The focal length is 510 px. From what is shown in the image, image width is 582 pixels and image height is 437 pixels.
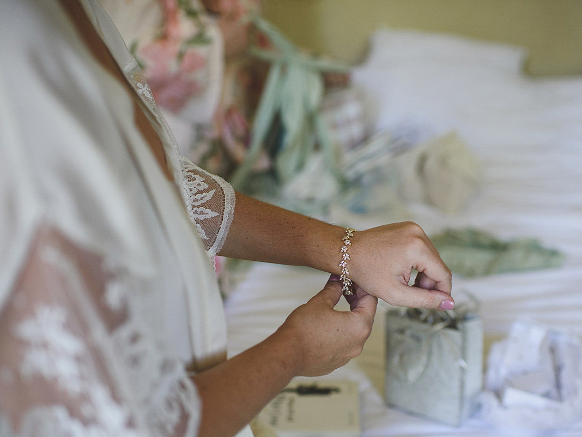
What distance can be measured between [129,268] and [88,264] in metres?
0.03

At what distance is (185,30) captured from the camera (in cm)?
133

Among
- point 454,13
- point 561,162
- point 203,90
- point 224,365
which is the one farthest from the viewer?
point 454,13

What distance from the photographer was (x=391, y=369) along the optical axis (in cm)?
83

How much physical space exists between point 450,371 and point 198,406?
518 mm

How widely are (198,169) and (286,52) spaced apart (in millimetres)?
1400

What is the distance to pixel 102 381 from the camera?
1.06ft

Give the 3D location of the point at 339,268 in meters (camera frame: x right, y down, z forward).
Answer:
(0.06, 0.06, 0.62)

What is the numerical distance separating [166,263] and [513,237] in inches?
50.5

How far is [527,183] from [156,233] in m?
1.65

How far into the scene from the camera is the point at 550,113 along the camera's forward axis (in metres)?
1.97

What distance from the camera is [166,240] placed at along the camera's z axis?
0.39 m

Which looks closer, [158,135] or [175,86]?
[158,135]

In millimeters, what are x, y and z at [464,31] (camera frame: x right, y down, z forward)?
(788, -849, 2320)

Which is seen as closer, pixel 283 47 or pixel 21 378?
pixel 21 378

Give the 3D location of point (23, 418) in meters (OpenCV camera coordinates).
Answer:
(-0.17, 0.13, 0.33)

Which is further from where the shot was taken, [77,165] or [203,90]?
[203,90]

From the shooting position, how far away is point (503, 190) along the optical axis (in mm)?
1728

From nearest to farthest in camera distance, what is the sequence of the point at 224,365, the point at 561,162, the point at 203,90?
1. the point at 224,365
2. the point at 203,90
3. the point at 561,162

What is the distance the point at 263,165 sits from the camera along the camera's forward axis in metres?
1.86

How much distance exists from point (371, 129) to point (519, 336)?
1420 mm

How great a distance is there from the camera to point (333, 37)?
242 cm

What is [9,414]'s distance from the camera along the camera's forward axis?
328 millimetres
